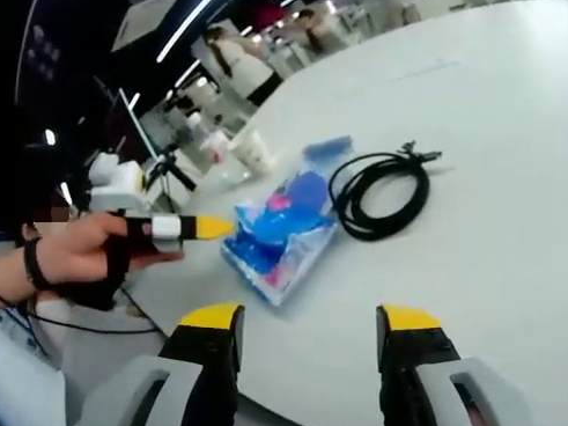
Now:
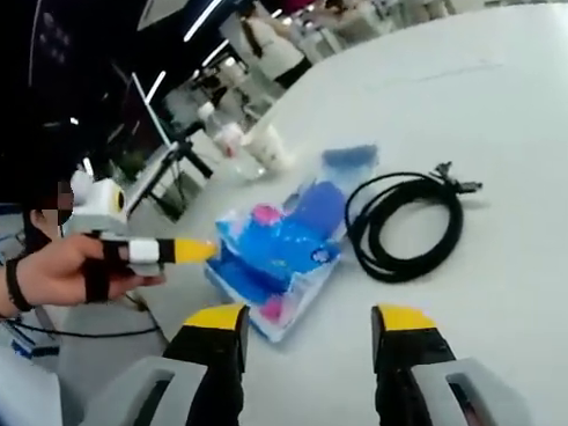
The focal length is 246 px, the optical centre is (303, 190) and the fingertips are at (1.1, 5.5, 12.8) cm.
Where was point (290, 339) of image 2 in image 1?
[290, 304]
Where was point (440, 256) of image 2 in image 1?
[408, 216]
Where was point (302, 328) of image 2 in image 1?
[302, 295]
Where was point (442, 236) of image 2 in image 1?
[410, 198]
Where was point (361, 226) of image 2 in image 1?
[344, 200]
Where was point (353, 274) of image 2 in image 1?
[345, 244]
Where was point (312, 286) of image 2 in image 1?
[311, 252]
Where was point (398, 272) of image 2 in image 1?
[375, 230]
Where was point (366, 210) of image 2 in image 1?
[347, 187]
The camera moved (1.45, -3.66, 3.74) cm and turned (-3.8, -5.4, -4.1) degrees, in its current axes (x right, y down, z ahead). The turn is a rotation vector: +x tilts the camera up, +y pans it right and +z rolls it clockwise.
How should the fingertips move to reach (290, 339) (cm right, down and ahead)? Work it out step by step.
In image 1: (290, 304)
Lens distortion: too large to triangulate
Depth ≈ 19.4 cm
Right of the camera ≈ -1.2 cm
Down from the camera ≈ 13.5 cm
From the fingertips = (right, down, depth) - fingertips = (-1.2, 13.5, 19.4) - (1.1, 5.5, 12.8) = (-2.3, 8.0, 6.6) cm
Between the fingers? no
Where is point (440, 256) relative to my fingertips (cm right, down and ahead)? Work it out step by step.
In image 1: (408, 216)
Lens distortion: too large to triangulate
Depth ≈ 16.0 cm
Right of the camera ≈ 10.3 cm
Down from the camera ≈ 5.0 cm
From the fingertips = (right, down, depth) - fingertips = (10.3, 5.0, 16.0) - (1.1, 5.5, 12.8) = (9.2, -0.5, 3.2) cm
Between the fingers? no
